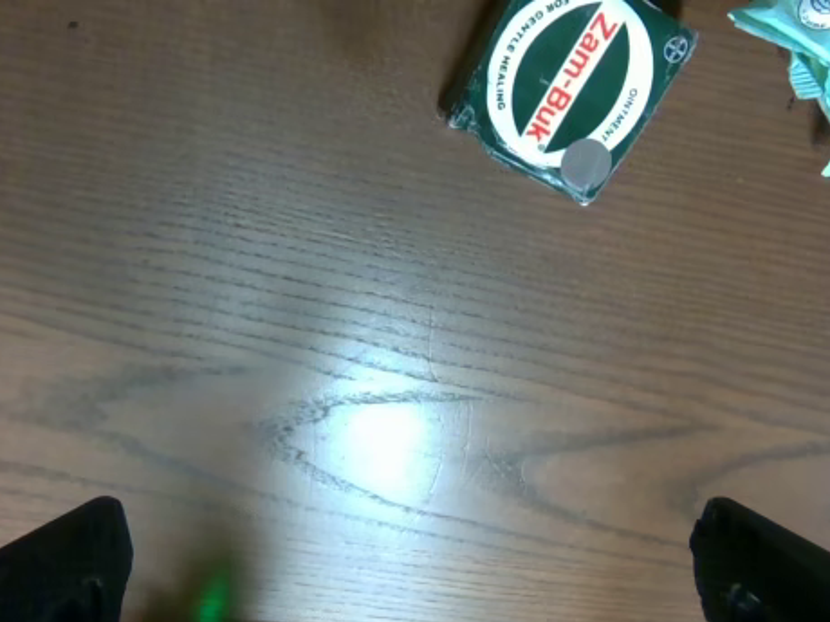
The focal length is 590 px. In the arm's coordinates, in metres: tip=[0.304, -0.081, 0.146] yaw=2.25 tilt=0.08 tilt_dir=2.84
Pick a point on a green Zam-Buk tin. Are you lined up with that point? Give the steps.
Green Zam-Buk tin: at (580, 60)
Spot straight below the gripper: (381, 252)
Error right in the image ≈ 0.063 m
Error up in the image ≈ 0.072 m
Image right, in the arm's axes = (cos(yaw), sin(yaw)) = (cos(2.25), sin(2.25)) = (-0.628, 0.778)
Image up, in the arm's axes = (-sin(yaw), cos(yaw)) = (-0.778, -0.628)
Move = error right * image right + error up * image up = 0.063 * (-0.628, 0.778) + 0.072 * (-0.778, -0.628) = (-0.096, 0.004) m
Target = tip + move = (0.304, -0.081) + (-0.096, 0.004) = (0.208, -0.077) m
Distance to move = sqrt((-0.096)^2 + 0.004^2) = 0.096 m
Lined up (within 0.02 m)? 0.096 >= 0.02, so no
